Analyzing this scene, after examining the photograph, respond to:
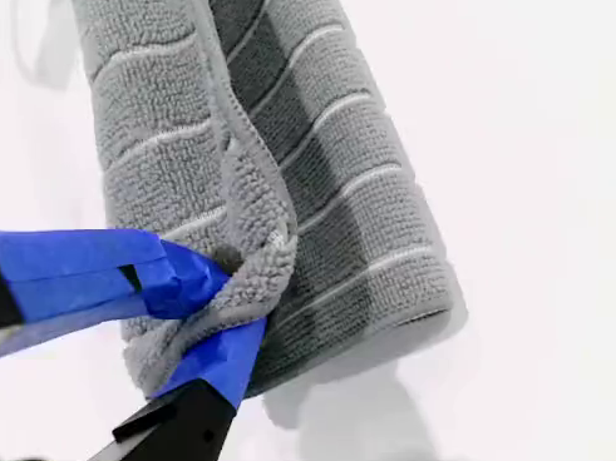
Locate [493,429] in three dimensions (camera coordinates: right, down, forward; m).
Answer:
(0.046, 0.050, 0.142)

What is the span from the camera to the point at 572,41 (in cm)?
14.5

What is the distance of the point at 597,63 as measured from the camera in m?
0.14

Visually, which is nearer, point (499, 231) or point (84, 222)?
point (499, 231)

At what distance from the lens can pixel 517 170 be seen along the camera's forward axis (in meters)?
0.15

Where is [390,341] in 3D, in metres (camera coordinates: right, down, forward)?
(0.023, 0.031, 0.159)

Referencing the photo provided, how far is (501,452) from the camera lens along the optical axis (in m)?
0.14

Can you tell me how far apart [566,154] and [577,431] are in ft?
0.22

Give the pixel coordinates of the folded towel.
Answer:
[335, 164]

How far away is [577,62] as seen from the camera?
0.474 ft

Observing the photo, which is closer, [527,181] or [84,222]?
[527,181]

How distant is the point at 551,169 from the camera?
0.14 meters

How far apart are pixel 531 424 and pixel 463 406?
0.02 m

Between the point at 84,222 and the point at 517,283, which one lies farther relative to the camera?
the point at 84,222

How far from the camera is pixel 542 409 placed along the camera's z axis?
13.8cm

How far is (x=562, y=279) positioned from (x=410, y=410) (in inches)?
2.06

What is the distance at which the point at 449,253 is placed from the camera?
0.15 metres
